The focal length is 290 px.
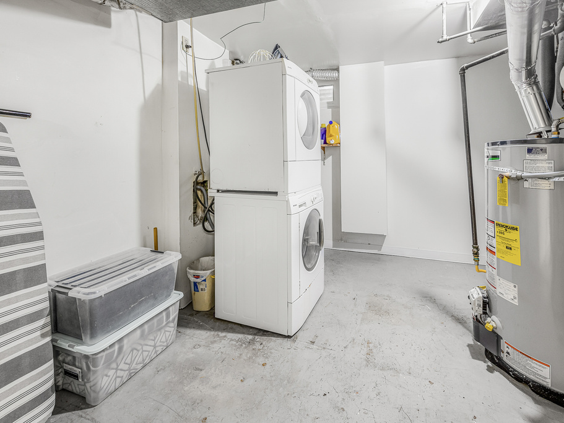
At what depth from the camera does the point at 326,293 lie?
2.79m

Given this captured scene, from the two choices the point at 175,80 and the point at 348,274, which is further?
the point at 348,274

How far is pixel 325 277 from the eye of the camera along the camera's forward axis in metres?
3.23

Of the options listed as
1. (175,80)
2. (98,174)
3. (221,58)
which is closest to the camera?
(98,174)

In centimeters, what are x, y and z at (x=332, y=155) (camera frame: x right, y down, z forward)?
(72, -82, 418)

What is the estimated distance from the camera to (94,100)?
1.85m

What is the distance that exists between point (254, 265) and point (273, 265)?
0.16 metres

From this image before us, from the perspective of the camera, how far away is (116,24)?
1982mm

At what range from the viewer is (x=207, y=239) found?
9.26ft

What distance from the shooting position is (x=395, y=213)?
395cm

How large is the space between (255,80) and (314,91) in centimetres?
63

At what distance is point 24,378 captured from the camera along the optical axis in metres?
1.26

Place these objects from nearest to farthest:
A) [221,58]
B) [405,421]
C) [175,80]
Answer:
[405,421]
[175,80]
[221,58]

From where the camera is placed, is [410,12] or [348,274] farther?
[348,274]

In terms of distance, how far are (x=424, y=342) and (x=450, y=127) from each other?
2.78 m

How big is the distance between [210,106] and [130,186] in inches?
34.1

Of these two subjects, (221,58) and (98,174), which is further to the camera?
(221,58)

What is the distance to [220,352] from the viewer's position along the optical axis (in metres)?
1.91

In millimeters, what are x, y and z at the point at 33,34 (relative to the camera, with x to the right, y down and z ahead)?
(-1337, -946, 1511)

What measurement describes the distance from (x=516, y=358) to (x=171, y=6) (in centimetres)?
275

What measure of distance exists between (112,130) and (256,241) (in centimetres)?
128

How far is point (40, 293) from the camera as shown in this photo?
1355 millimetres

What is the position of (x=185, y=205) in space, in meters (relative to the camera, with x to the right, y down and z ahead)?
(-0.83, -0.05, 2.44)
